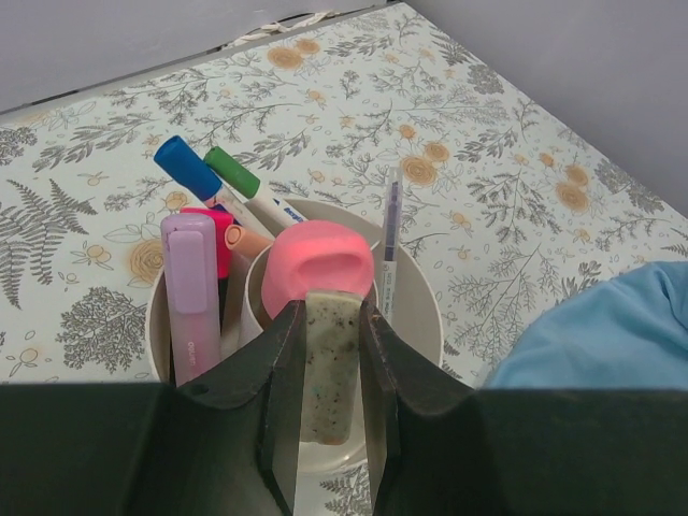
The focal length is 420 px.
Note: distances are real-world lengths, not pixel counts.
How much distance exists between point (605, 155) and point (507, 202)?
22.0 cm

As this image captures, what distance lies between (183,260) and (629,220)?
483 mm

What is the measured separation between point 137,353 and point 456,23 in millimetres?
613

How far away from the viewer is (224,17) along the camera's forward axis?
0.469 metres

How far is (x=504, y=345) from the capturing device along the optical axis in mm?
341

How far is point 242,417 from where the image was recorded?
56 millimetres

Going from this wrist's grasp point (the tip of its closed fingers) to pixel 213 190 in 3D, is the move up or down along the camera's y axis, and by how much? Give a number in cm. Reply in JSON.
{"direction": "up", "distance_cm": 5.3}

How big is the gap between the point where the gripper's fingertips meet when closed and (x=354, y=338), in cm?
1.3

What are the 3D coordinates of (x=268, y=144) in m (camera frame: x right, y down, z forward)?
(-0.064, -0.111, 0.398)

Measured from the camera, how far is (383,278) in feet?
0.788

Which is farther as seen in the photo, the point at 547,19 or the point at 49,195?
the point at 547,19

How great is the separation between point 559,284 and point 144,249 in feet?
1.183

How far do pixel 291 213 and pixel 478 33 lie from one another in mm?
518

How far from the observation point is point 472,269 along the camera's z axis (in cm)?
37.5

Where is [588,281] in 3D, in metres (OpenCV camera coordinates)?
(0.242, 0.018, 0.400)

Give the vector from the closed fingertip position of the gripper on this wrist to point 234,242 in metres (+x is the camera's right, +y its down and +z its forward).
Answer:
(-0.046, -0.027, 0.048)

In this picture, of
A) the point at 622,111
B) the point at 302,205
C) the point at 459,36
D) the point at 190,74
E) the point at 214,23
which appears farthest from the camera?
the point at 459,36

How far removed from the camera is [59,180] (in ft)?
1.073

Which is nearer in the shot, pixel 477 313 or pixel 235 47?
pixel 477 313

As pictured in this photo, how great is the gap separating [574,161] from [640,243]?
0.119 metres

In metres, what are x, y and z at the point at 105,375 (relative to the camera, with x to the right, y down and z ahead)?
(-0.144, 0.071, 0.262)

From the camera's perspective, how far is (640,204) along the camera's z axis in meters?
0.483

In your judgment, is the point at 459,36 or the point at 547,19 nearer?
the point at 547,19

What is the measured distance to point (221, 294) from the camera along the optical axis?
0.210 meters

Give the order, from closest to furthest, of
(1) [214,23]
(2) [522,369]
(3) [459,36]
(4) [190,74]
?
(2) [522,369]
(4) [190,74]
(1) [214,23]
(3) [459,36]

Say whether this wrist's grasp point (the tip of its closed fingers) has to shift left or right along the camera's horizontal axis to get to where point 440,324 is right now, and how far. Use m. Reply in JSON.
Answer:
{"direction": "right", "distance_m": 0.057}

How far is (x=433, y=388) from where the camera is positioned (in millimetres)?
76
